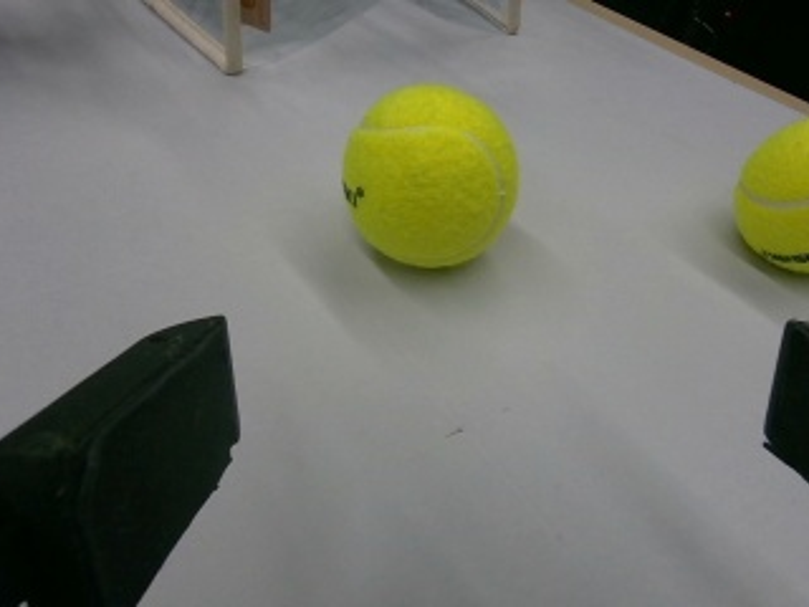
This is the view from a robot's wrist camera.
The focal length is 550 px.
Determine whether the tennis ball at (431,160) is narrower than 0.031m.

no

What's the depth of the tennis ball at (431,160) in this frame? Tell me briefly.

In camera coordinates, the tennis ball at (431,160) has a depth of 0.18m.

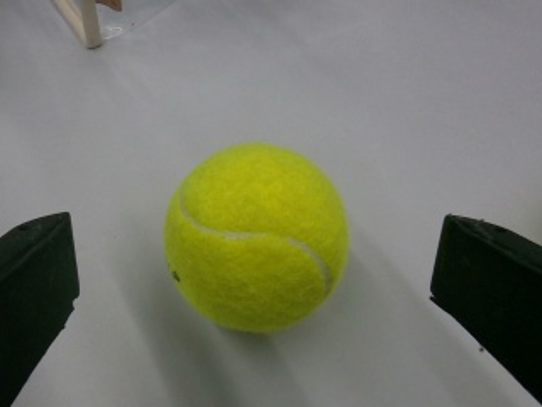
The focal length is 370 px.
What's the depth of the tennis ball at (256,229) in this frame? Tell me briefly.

In camera coordinates, the tennis ball at (256,229) has a depth of 0.11m.

